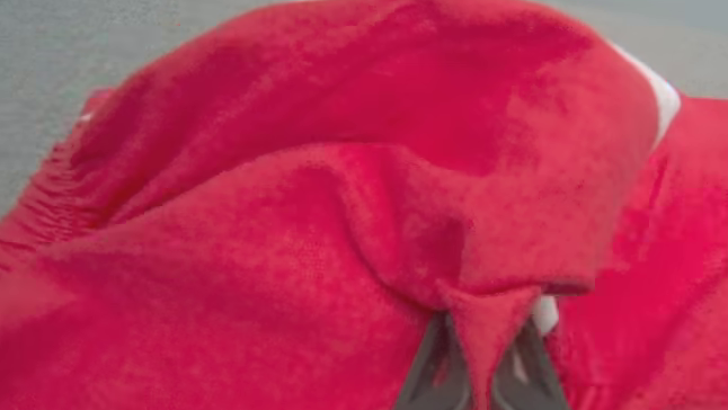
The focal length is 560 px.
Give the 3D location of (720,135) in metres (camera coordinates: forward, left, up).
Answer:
(0.198, -0.138, 0.028)

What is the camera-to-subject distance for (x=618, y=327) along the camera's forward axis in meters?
0.133

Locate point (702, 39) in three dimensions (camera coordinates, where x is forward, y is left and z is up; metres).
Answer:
(0.326, -0.211, 0.106)

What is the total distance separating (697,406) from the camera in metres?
0.118

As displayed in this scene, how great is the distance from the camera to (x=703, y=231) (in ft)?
0.499

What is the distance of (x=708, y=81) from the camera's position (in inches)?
11.25

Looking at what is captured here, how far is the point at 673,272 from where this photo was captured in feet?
0.470

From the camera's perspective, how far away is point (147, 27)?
0.929 ft

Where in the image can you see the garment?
(256, 260)

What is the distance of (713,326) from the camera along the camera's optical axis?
0.414 feet

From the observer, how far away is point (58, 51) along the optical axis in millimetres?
264
